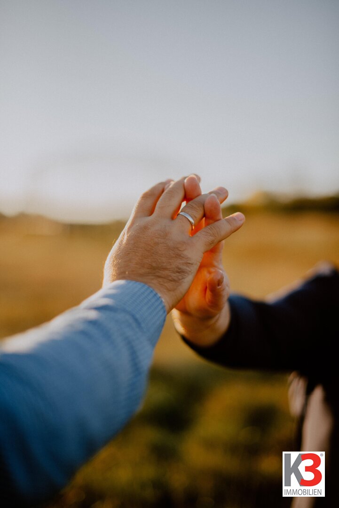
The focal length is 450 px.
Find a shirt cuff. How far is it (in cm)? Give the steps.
Location: (133, 304)
Endpoints: (99, 290), (165, 318)
Apparent span = √((165 − 99)² + (318 − 290)²) = 72 px
Real span ≈ 8.5 cm
Distance from the camera = focal length × real span / apparent span = 450 × 8.5 / 72 = 53.1 cm
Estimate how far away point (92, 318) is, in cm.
48.9
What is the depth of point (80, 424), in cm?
43.4
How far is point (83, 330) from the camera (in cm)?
47.5
